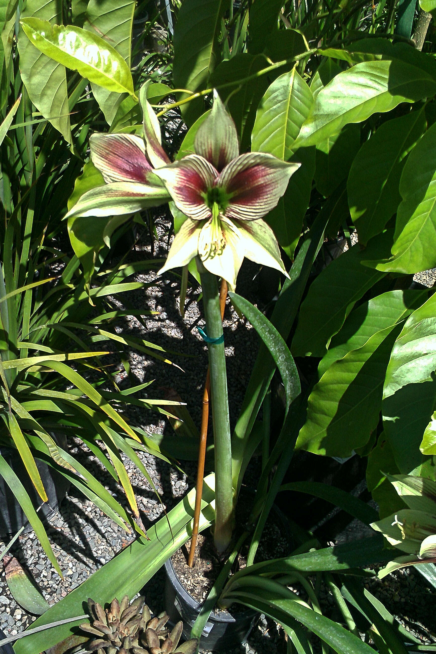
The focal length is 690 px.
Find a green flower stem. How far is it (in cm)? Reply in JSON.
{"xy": [217, 409], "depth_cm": 80.0}
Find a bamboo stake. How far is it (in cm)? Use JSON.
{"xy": [203, 442], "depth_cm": 88.5}
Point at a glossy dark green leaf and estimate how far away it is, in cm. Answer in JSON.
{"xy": [381, 172], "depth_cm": 70.9}
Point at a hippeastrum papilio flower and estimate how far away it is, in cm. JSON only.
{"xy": [225, 199], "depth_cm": 62.3}
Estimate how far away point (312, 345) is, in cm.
82.6
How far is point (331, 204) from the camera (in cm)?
85.7
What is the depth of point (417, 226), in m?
0.652
